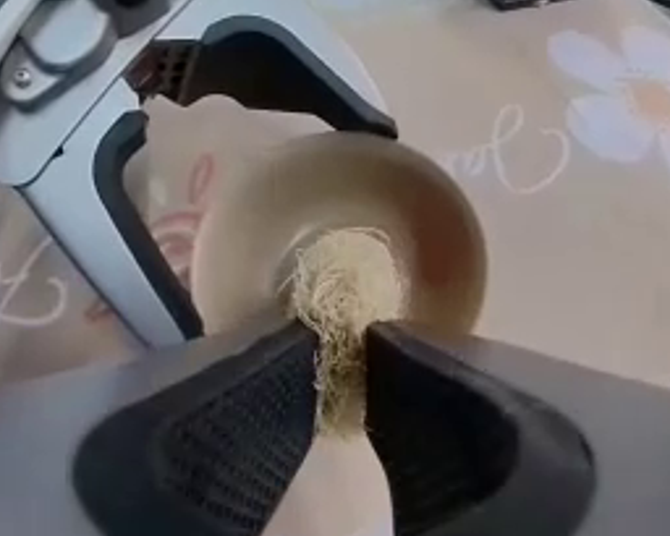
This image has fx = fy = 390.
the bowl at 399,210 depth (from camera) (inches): 6.9
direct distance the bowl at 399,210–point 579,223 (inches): 4.4
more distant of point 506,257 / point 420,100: point 420,100
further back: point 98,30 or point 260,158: point 260,158
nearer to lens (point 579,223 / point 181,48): point 181,48
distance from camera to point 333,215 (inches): 7.1
